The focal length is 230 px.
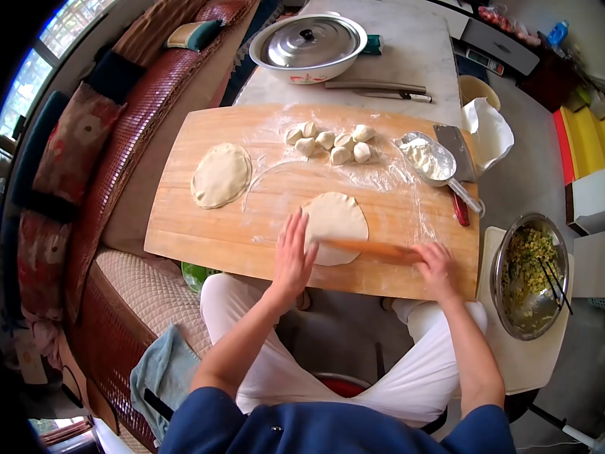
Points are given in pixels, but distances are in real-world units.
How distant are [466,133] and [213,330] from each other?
2.835ft

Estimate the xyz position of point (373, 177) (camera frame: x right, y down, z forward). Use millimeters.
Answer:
(170, -120, 537)

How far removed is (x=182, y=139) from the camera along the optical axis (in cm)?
67.2

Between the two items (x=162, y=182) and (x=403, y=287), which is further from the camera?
(x=162, y=182)

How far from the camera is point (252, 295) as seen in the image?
0.546 metres

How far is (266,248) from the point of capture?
21.33 inches

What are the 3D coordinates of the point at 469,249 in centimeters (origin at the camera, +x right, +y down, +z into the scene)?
(39.9, 5.2, 45.6)

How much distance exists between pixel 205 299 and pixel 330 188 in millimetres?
393

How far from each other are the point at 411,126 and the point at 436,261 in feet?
1.262

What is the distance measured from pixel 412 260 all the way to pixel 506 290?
1.160ft

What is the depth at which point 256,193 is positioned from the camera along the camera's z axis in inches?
22.68

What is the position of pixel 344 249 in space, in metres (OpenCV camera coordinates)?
(0.082, 0.043, 0.446)

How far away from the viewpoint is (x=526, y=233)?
0.410 meters

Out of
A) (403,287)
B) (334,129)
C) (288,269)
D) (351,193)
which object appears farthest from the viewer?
(334,129)

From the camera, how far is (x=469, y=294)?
17.25 inches

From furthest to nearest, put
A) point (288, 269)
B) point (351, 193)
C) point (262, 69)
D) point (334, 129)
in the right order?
point (262, 69) → point (334, 129) → point (351, 193) → point (288, 269)

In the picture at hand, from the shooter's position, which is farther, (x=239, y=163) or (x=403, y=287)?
(x=239, y=163)

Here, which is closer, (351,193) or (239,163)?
(351,193)

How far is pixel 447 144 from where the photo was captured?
0.517 m

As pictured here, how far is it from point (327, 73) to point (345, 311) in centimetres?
86.8

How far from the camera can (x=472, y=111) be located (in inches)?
21.18

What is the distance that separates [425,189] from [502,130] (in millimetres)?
445

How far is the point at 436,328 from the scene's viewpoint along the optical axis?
44.1 cm
